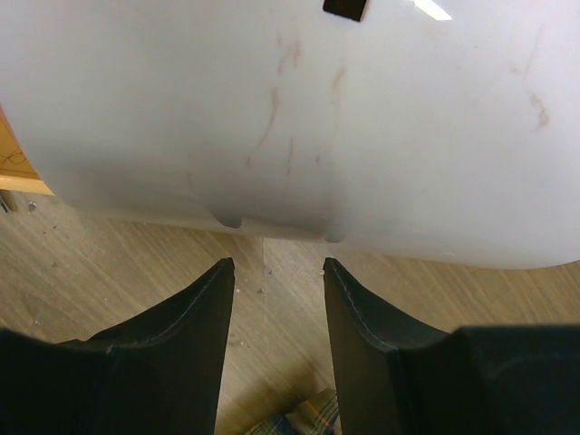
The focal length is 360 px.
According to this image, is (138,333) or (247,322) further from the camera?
(247,322)

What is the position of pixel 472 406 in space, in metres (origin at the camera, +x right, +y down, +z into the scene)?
(0.018, 0.019, 0.036)

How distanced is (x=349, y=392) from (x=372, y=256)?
0.755ft

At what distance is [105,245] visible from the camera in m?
0.273

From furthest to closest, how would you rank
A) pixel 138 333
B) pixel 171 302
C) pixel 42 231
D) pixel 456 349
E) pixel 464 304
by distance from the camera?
pixel 464 304 > pixel 42 231 > pixel 171 302 > pixel 138 333 > pixel 456 349

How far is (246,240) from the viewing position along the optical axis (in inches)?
11.44

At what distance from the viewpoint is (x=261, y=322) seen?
0.298 m

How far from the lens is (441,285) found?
32.6 centimetres

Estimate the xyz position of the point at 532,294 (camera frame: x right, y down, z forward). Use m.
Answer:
(0.235, 0.073, 0.344)

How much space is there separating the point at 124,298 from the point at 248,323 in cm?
10.0

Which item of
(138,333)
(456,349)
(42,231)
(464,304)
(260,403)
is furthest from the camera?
(464,304)

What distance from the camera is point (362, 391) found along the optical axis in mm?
72

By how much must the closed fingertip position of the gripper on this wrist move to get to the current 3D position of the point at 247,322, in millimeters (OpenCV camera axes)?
(-31, 66, 147)

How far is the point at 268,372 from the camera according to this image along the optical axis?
11.89 inches

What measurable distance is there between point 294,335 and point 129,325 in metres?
0.238

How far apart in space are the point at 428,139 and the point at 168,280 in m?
0.250

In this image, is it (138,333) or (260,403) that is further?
(260,403)

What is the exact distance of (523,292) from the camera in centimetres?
34.2

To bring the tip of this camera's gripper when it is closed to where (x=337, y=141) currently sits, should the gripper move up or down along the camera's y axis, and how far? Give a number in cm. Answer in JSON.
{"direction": "up", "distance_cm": 3.7}

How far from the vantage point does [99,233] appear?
272mm

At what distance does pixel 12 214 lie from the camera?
10.24 inches

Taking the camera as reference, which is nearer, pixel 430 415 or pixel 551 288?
pixel 430 415

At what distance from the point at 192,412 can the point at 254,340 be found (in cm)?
21.7

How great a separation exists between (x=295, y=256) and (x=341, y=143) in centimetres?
22.4

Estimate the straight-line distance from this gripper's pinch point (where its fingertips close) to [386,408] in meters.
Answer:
0.092

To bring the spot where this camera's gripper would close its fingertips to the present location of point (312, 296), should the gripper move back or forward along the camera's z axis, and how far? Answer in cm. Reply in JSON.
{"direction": "forward", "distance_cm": 15.5}

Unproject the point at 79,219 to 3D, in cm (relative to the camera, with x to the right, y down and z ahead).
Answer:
(-16.2, 0.0, 26.9)
